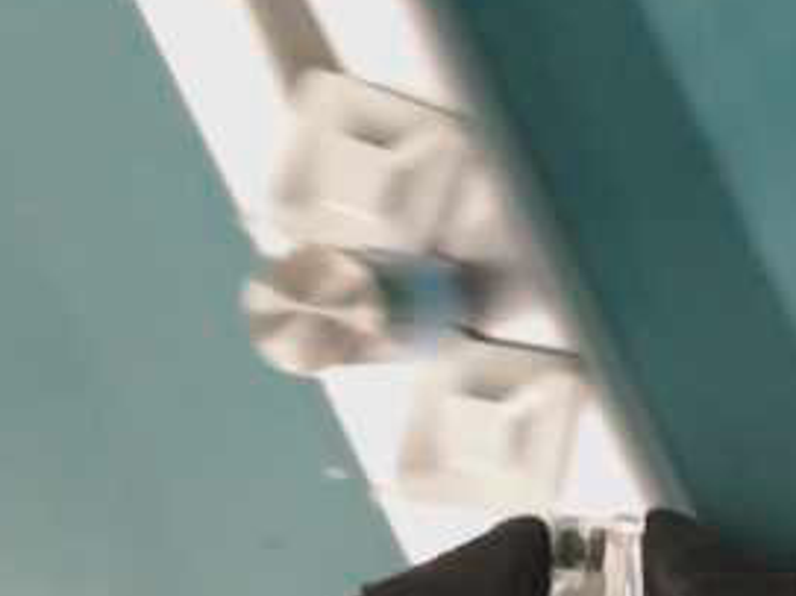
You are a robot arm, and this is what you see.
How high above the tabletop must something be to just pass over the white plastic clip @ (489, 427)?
The top of the white plastic clip @ (489, 427) is 35mm above the tabletop.
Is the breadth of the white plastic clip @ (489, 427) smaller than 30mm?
Yep.
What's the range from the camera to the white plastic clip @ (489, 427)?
The depth of the white plastic clip @ (489, 427) is 211mm.
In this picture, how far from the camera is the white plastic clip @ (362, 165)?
The camera is separated from the white plastic clip @ (362, 165) by 210mm.
